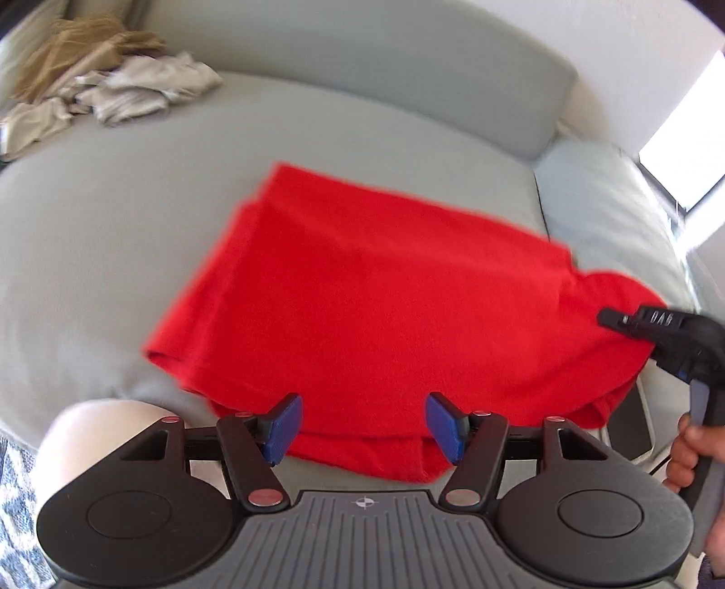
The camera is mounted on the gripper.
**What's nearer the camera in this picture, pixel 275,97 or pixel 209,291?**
pixel 209,291

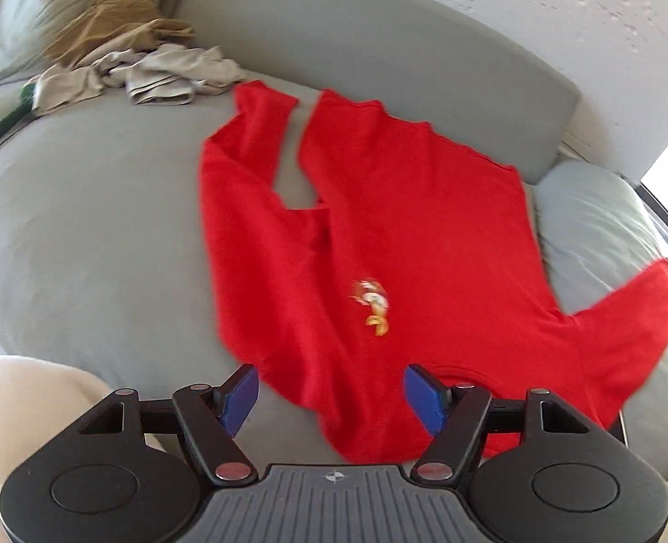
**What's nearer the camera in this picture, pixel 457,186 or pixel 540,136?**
pixel 457,186

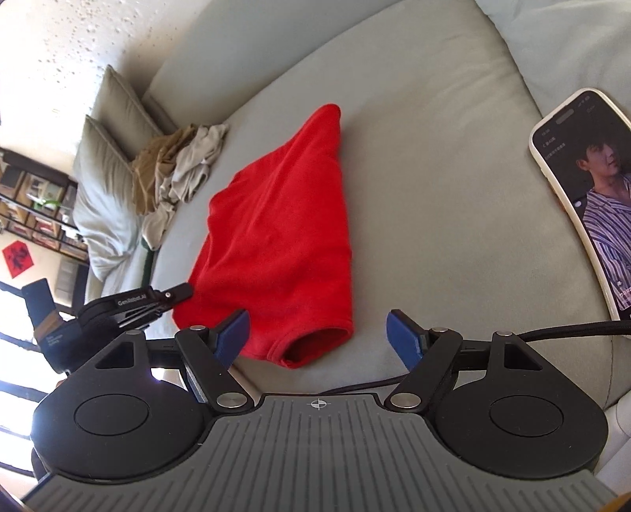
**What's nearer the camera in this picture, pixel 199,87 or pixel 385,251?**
pixel 385,251

